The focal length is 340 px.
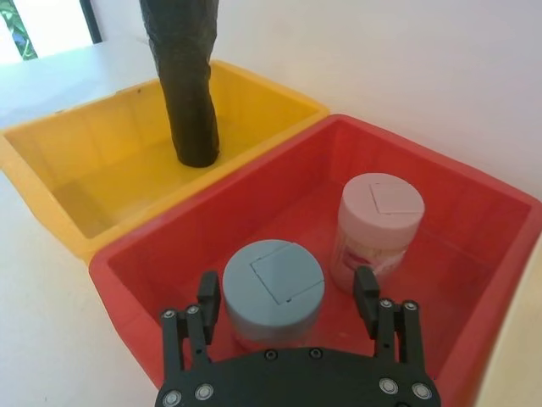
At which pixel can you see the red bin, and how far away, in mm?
(279, 181), 277 mm

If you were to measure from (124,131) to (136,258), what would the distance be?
0.644 feet

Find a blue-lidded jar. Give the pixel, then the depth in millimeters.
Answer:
(273, 284), 160 millimeters

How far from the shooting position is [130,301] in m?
0.168

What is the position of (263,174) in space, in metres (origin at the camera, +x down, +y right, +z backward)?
(-0.022, -0.006, -0.258)

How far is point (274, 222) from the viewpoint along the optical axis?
11.72 inches

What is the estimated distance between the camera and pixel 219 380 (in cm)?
10.4

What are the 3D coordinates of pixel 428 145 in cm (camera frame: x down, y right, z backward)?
(-5.9, 16.2, -34.2)

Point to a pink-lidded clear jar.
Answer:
(378, 223)

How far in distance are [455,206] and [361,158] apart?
0.288 ft

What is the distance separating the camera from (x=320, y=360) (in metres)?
0.108

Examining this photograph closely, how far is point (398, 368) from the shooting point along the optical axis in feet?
0.342

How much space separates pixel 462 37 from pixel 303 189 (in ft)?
0.603

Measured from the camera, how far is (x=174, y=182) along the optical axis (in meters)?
0.334

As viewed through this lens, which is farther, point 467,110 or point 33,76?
point 33,76

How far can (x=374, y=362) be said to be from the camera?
4.20 inches

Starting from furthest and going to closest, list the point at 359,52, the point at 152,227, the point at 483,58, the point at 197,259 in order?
the point at 359,52
the point at 483,58
the point at 197,259
the point at 152,227

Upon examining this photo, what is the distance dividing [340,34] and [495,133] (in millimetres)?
179

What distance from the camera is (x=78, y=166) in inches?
13.04
